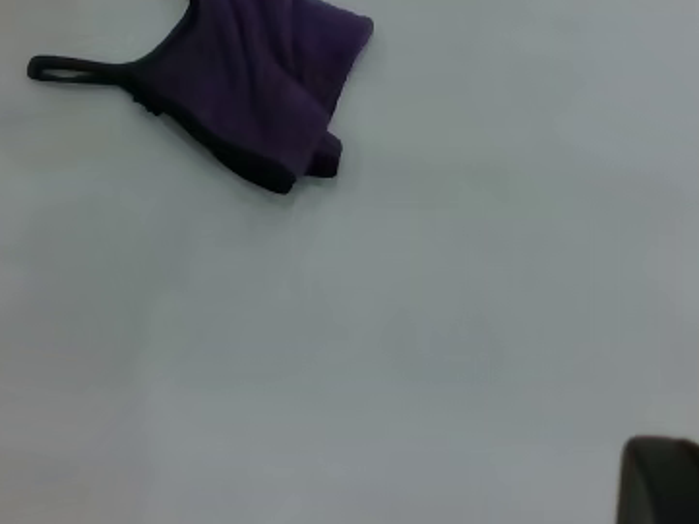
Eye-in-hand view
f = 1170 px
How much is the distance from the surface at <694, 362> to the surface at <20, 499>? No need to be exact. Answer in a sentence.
The estimated distance from the surface at <20, 499> to the surface at <694, 362> is 28 cm.
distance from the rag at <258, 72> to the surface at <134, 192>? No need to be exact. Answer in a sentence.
The distance separating the rag at <258, 72> and the surface at <134, 192> is roughly 8 cm.
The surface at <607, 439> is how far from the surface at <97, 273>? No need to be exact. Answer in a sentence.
From the surface at <97, 273> to the surface at <607, 439> it is 23 cm.
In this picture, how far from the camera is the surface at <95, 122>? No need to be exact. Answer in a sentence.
The range from the camera to the surface at <95, 122> is 55 cm.
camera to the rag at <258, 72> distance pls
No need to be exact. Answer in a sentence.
The distance from the camera to the rag at <258, 72> is 56 cm.
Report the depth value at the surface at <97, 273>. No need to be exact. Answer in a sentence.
From the lens, the surface at <97, 273> is about 52 cm away.
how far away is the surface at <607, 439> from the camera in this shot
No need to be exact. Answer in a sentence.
From where the picture was taken, the surface at <607, 439> is about 49 cm away.
